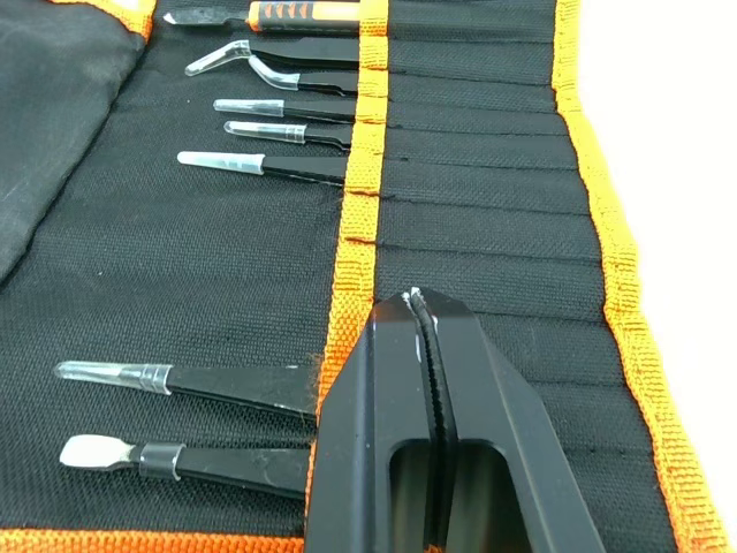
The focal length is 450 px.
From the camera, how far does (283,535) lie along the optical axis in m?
0.078

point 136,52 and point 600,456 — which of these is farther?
point 136,52

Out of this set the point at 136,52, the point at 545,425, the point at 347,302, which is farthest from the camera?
the point at 136,52

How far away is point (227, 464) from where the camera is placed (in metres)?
0.084

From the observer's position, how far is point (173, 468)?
0.082m

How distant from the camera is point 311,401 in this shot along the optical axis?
0.302 ft

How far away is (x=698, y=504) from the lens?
81 mm

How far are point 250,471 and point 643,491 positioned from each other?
0.073m

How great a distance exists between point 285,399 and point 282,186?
0.206 ft

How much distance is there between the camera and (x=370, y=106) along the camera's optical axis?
14.4 centimetres

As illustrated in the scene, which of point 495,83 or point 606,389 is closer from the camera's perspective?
point 606,389

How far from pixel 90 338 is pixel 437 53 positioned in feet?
0.454

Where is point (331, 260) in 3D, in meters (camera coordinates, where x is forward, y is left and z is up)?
(0.115, 0.010, 0.003)

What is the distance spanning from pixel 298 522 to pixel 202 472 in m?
0.020

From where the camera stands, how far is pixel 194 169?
0.136 m

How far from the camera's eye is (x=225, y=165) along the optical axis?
0.133m

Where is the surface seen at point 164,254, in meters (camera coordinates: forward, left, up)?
(0.118, 0.053, 0.005)

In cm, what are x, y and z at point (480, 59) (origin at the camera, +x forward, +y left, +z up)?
(15.7, -3.9, 7.5)

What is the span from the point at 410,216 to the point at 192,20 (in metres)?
0.117

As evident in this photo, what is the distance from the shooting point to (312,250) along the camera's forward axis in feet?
0.387

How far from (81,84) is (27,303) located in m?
0.078

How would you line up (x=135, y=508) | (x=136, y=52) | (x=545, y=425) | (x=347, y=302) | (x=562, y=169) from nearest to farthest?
(x=545, y=425) < (x=135, y=508) < (x=347, y=302) < (x=562, y=169) < (x=136, y=52)

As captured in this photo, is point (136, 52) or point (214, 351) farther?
point (136, 52)
